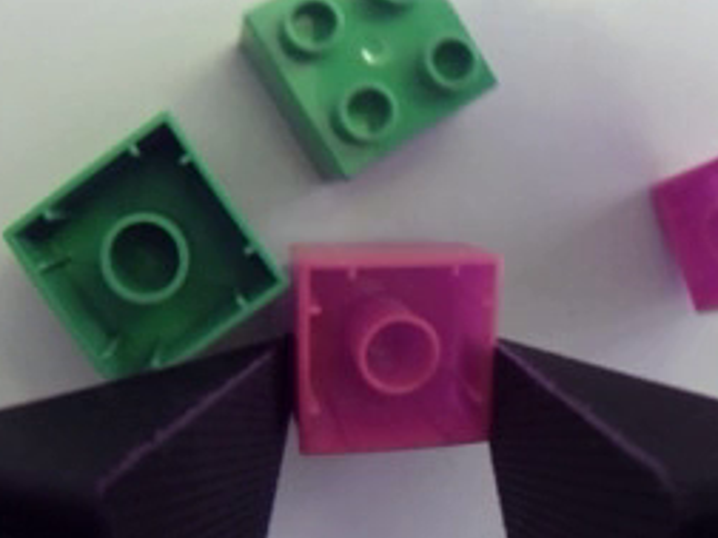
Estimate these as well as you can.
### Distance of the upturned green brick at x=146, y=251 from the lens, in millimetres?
91

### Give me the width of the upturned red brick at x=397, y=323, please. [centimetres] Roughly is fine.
3

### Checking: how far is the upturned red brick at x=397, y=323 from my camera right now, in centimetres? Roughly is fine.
9

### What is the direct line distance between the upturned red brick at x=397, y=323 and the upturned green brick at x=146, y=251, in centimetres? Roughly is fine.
4

